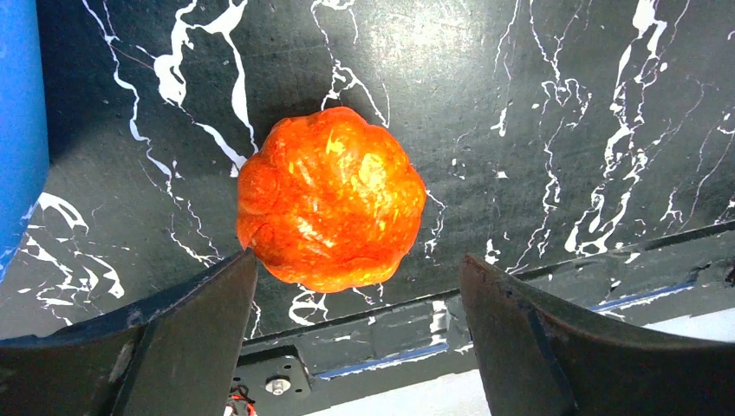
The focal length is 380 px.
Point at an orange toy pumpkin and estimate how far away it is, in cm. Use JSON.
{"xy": [333, 191], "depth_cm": 13.8}
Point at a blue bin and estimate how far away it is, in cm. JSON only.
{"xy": [19, 41], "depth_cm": 11.4}
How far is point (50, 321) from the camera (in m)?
0.221
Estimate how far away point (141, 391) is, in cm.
7.4
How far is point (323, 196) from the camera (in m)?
0.139
